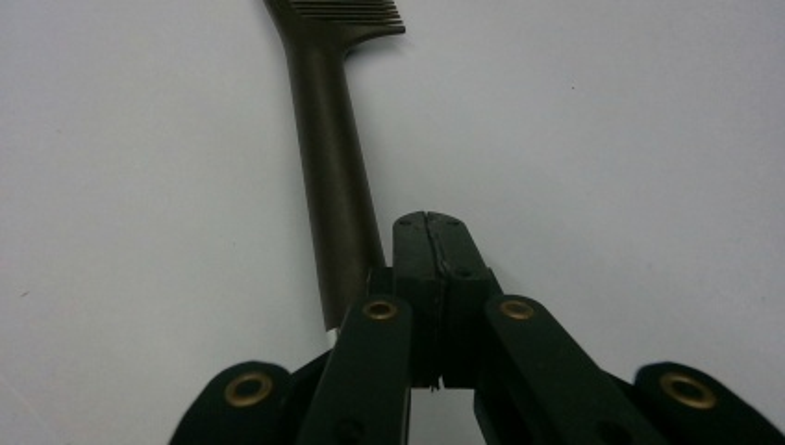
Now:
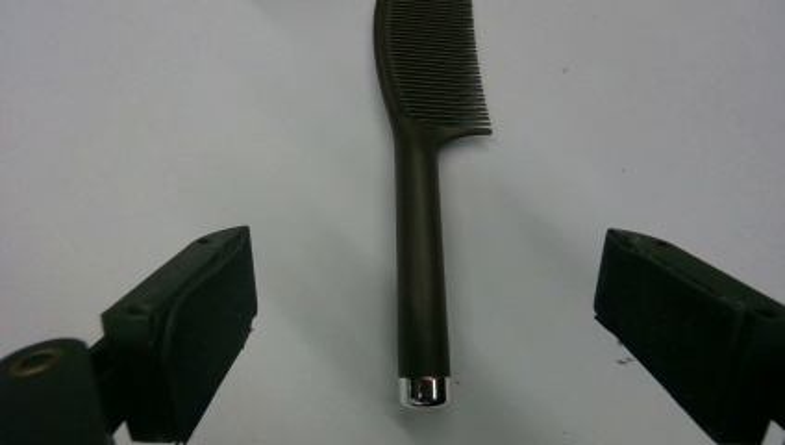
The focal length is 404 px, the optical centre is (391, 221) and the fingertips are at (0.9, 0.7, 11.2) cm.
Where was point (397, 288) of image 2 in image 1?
[309, 220]
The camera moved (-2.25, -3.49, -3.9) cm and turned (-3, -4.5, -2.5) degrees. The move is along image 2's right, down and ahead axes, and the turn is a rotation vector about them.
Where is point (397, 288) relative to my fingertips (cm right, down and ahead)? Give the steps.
Match in image 1: (309, 220)
Lens distortion: small
Without the rotation = (309, 220) rotated by (3, 4.5, 2.5) degrees = (342, 196)
Shift in y = 196 - 288 = -92 px
Pixels from centre = 196 - 221 = -25 px
Depth = (focal length * move down - pixels from centre * move ahead) / shift = (404 * (-3.49) - (-25) * (-3.9)) / (-92) = (-1409.96 - 97.5) / (-92) = -1507.46 / (-92) = 16.4 cm
Right of the camera = (x - centre x) * depth / focal length = (397 - 391) * 16.4 / 404 = 0.2 cm
Down from the camera = (y - centre y) * depth / focal length = (288 - 221) * 16.4 / 404 = 2.7 cm
From the fingertips = (right, down, depth) - fingertips = (0.2, 2.7, 16.4) - (0.9, 0.7, 11.2) = (-0.7, 2.0, 5.2) cm
If I closed now, would that point be between the fingertips? no
